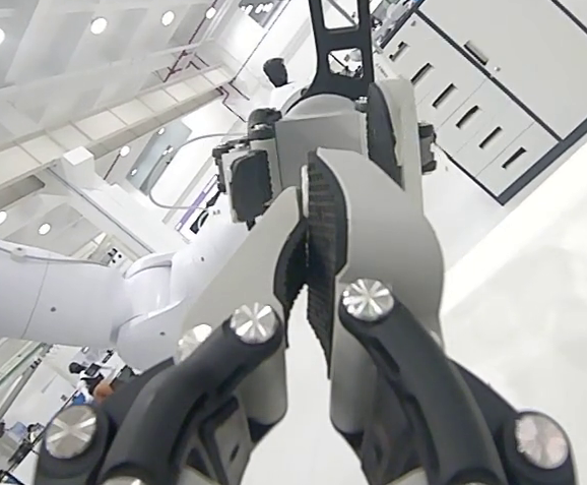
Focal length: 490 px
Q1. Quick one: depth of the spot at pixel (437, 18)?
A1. about 194.6 cm

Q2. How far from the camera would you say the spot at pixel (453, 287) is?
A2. about 55.4 cm

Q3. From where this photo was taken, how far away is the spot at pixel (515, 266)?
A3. about 46.7 cm

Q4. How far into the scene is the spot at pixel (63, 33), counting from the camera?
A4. about 452.7 cm

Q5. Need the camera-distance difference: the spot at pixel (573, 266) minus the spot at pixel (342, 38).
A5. about 12.5 cm

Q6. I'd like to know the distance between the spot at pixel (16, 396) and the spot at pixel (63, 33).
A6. about 385.6 cm

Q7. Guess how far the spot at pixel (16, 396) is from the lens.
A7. about 516.6 cm

